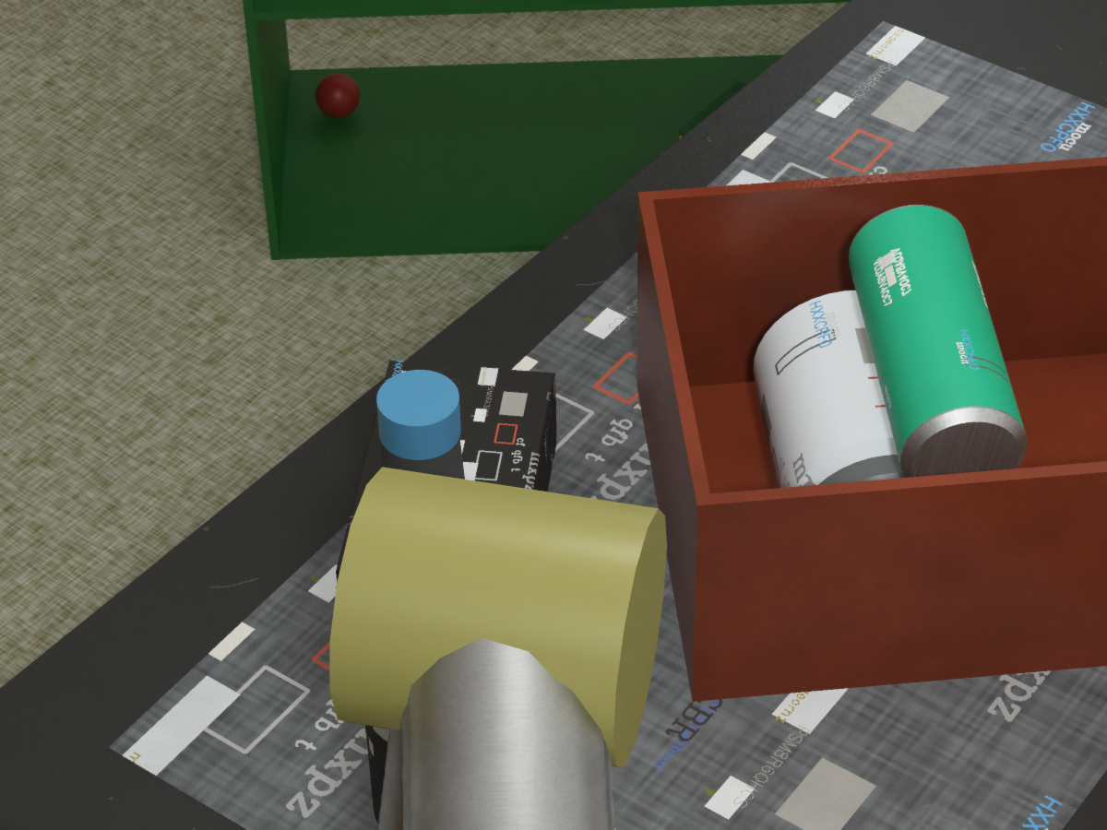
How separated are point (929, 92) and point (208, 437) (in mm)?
1084

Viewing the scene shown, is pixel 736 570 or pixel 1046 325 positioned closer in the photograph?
pixel 736 570

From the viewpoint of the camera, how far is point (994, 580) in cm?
121.8

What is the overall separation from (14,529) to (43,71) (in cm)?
63.7

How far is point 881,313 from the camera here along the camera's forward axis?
124.5 centimetres

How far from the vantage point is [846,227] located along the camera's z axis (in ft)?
4.372

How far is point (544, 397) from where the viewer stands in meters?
1.325

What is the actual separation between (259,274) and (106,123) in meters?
0.281

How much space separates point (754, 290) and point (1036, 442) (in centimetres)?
15.0

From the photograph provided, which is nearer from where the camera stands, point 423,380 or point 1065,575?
point 423,380

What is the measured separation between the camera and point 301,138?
2789 mm

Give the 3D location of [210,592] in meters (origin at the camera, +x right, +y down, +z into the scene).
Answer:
(-0.154, 0.080, 1.305)

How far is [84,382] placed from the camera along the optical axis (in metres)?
2.557

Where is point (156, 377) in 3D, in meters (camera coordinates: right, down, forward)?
(-0.349, -0.033, 2.560)

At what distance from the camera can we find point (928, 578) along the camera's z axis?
1213 mm

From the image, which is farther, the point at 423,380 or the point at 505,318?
the point at 505,318

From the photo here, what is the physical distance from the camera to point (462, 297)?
263.1 centimetres
